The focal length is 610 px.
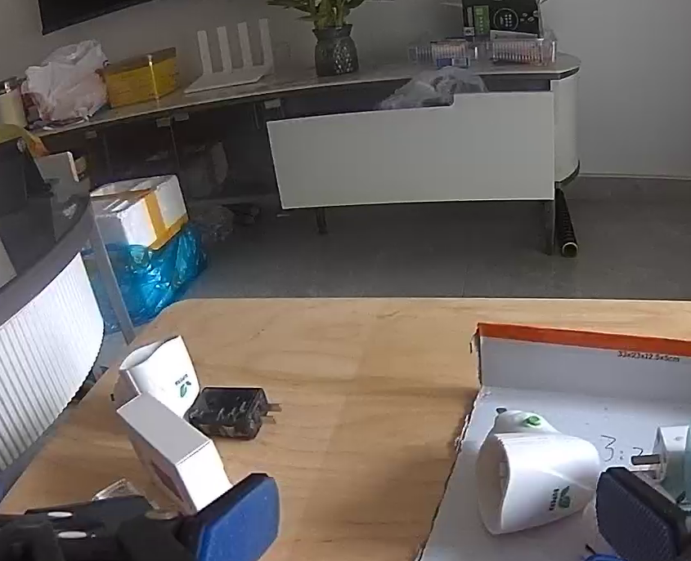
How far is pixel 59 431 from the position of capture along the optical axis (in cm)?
42.7

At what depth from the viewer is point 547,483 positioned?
25.8 cm

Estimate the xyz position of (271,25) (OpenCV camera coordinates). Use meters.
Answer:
(-0.220, -0.699, 1.570)

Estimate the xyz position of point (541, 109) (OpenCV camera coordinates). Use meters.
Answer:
(0.368, -0.336, 1.105)

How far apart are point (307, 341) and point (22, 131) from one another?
133.1 centimetres

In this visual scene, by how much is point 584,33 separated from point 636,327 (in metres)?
1.235

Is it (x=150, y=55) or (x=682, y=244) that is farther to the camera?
(x=150, y=55)

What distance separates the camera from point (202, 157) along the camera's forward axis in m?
1.507

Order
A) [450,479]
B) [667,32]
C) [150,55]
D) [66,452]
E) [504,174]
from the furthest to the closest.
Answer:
[150,55] → [667,32] → [504,174] → [66,452] → [450,479]

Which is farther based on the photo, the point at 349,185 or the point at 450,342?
the point at 349,185

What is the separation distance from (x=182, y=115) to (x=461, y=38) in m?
0.702

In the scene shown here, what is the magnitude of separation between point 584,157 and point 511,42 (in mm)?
455

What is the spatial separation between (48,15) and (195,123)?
0.812m

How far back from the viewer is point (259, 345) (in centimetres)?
49.2

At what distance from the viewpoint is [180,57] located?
5.525 feet

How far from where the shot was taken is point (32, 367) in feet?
2.181

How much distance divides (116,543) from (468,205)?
1640 millimetres

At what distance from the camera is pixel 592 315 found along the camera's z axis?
1.474ft

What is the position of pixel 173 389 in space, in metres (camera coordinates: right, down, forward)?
(-0.115, 0.070, 0.390)

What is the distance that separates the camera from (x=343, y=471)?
348mm

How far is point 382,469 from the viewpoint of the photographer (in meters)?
0.344

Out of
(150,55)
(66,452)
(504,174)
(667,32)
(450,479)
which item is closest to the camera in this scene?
(450,479)

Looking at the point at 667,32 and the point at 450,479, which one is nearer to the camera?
the point at 450,479
